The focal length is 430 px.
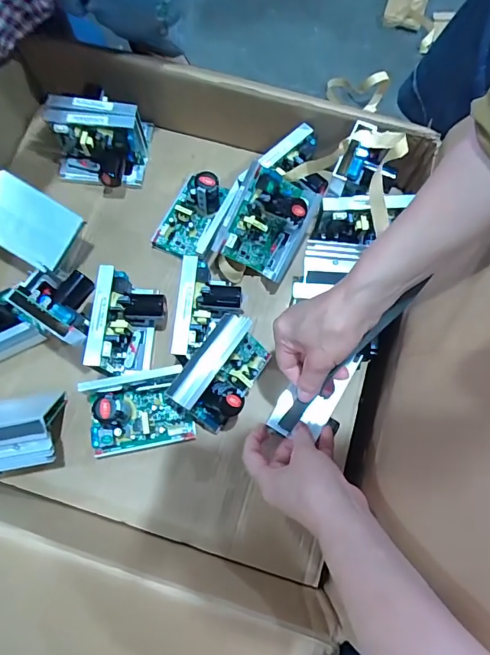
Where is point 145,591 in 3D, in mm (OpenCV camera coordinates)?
(-85, 225, 364)

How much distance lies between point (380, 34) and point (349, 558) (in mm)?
964

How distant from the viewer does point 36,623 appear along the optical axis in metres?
0.386

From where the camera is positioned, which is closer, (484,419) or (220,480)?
(484,419)

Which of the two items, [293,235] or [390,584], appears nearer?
[390,584]

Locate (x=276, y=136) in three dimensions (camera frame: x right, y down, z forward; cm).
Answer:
(4.1, -25.1, 56.1)

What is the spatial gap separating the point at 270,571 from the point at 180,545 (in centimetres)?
10.0

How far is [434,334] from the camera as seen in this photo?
0.383m

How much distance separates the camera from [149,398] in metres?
0.493

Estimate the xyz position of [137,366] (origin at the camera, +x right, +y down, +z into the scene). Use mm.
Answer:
(-127, 47, 506)

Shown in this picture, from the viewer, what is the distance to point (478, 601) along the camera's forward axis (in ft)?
0.852

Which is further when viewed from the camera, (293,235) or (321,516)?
(293,235)

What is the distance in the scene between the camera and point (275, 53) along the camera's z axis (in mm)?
864

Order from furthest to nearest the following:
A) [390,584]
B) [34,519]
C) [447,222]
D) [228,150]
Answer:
[228,150] → [34,519] → [447,222] → [390,584]

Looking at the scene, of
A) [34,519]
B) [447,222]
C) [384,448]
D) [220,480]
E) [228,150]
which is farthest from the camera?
[228,150]

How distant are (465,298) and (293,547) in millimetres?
312

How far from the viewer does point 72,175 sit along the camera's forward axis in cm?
57.7

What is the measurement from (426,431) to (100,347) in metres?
0.322

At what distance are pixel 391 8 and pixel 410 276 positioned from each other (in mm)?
828

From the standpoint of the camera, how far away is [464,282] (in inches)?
14.60

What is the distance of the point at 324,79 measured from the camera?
2.786ft

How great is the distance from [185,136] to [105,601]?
56.1cm

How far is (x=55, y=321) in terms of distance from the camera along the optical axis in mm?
417
